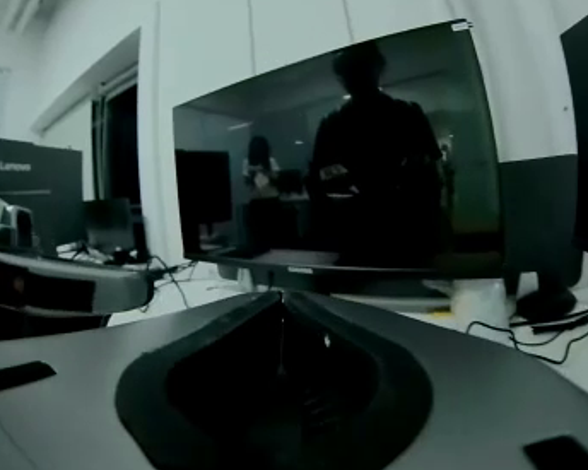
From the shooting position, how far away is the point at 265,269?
0.497 metres

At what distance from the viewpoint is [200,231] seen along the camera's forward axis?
0.560 metres

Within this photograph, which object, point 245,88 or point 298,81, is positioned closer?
point 298,81

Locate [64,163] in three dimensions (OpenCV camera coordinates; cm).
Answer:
(-76.7, -19.4, 65.6)

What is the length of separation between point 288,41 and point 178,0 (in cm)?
60.5

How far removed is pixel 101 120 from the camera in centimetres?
133.0

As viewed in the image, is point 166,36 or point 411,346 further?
point 166,36

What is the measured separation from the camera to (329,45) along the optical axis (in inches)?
21.58

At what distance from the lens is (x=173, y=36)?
2.446 feet

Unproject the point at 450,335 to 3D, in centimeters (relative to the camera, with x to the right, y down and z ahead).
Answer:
(4.7, 3.3, 7.4)

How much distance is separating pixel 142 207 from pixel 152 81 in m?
0.515

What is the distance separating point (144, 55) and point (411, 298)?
124.5 cm

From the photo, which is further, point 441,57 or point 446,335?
point 441,57

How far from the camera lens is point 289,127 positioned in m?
0.405

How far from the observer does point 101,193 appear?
56.50 inches

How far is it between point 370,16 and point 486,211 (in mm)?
547

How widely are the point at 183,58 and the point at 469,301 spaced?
3.499 feet

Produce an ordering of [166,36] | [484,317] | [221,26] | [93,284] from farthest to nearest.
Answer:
1. [166,36]
2. [221,26]
3. [484,317]
4. [93,284]

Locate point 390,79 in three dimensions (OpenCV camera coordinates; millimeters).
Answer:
(144, -216, 313)

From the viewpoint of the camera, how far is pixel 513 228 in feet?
1.244

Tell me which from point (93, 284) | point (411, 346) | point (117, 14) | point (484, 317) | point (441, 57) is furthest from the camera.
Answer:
point (117, 14)

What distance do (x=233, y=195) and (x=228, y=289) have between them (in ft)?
0.926

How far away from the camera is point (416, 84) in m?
0.300
